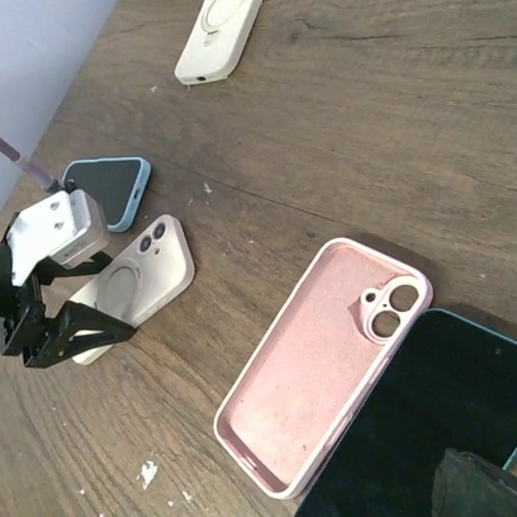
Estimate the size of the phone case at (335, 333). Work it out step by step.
Real size ≈ 15.3 cm
Opposite edges: (244, 470), (388, 256)
Size in the image = √((388 - 244)² + (470 - 256)²) = 258 px
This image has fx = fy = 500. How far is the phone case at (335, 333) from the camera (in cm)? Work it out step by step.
Distance from the camera = focal length · real size / size in the image = 500 · 15.3 / 258 = 29.7 cm
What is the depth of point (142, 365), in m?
0.41
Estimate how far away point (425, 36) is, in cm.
32.5
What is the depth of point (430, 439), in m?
0.24
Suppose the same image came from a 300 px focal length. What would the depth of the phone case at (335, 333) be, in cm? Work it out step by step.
Distance from the camera = focal length · real size / size in the image = 300 · 15.3 / 258 = 17.8 cm
